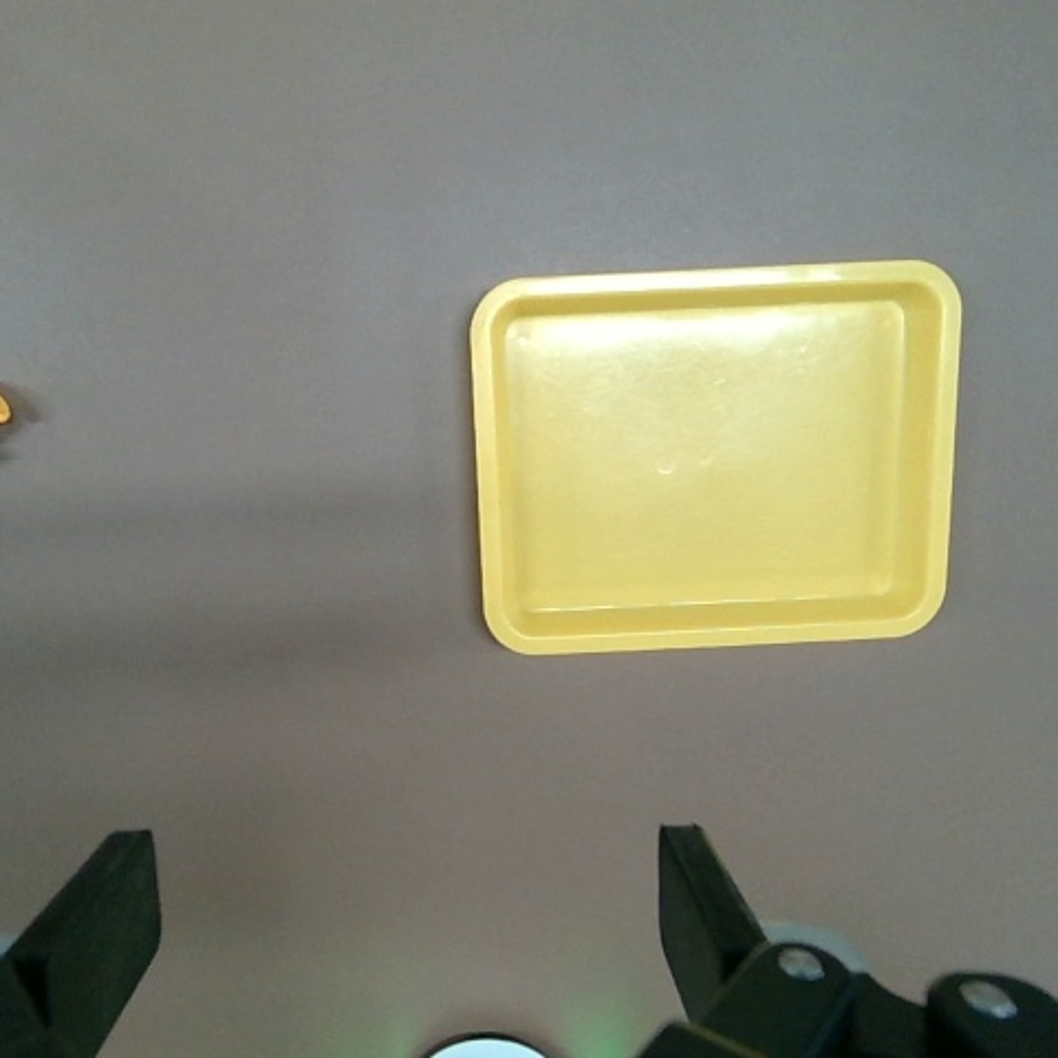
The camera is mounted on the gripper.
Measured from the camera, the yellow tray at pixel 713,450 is 62.0cm away.
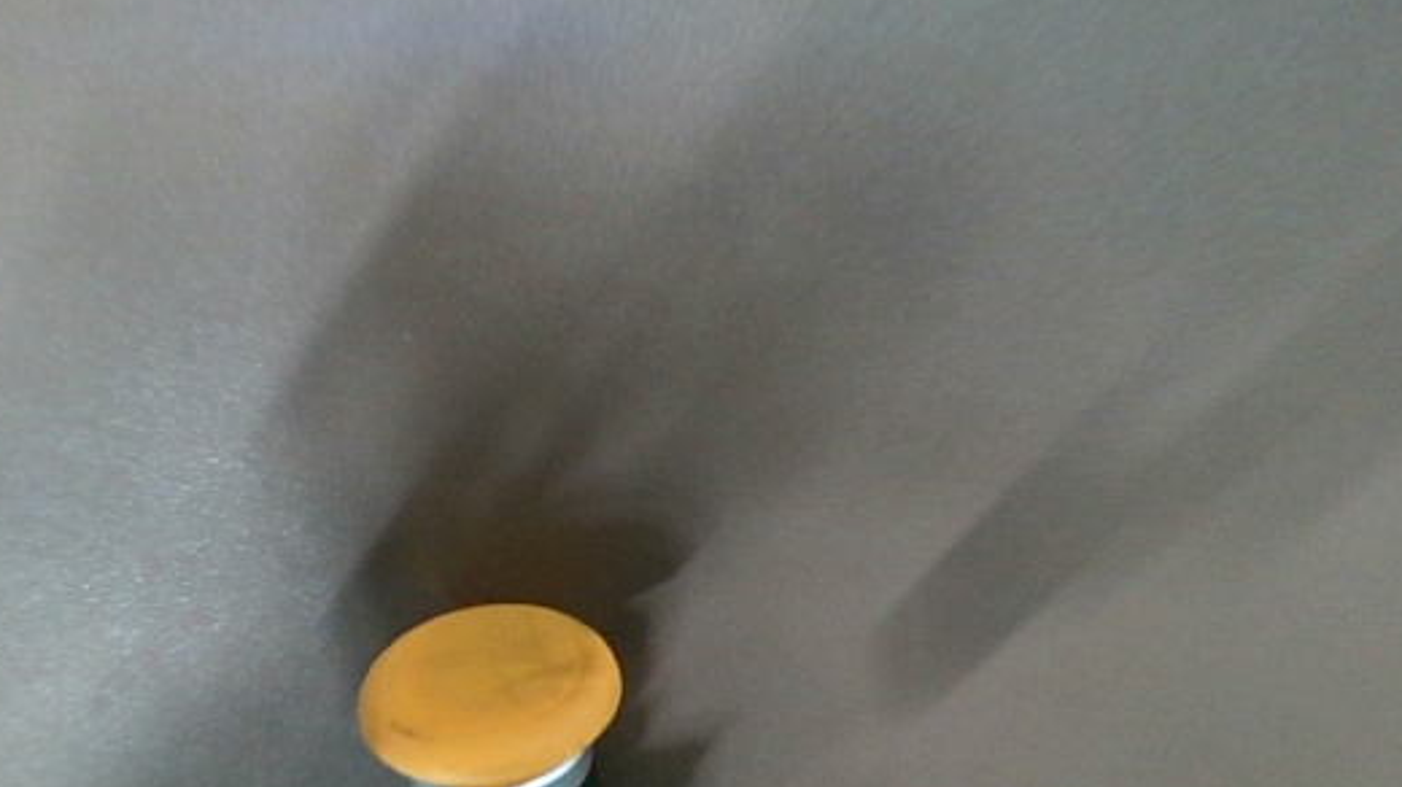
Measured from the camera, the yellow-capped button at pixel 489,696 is 14.9cm away.
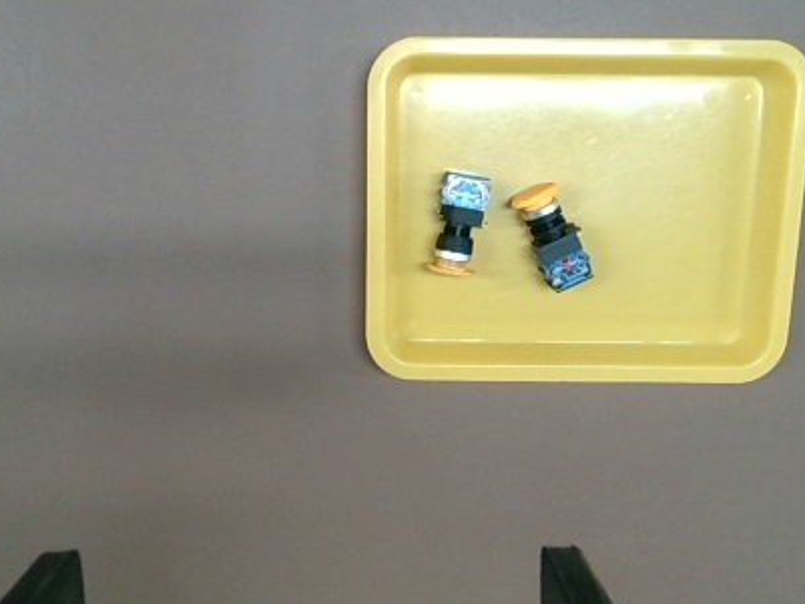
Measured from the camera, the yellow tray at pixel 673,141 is 61.2cm away.
